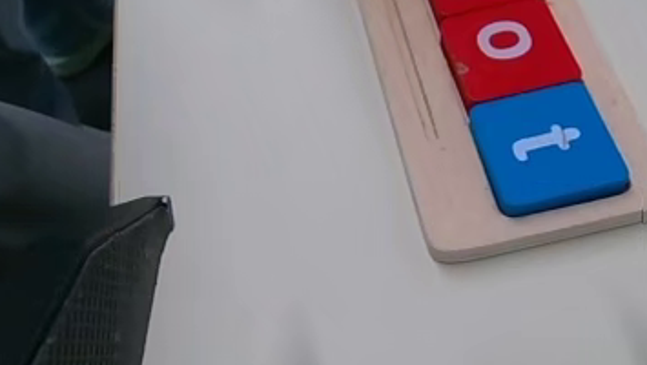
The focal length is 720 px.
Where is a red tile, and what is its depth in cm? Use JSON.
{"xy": [507, 50], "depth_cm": 19.4}
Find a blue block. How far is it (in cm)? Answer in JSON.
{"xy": [547, 150], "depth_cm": 17.6}
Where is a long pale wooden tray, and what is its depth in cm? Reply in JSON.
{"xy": [463, 225], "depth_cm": 17.8}
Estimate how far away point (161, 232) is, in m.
0.102
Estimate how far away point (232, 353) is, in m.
0.173
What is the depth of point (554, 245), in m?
0.179
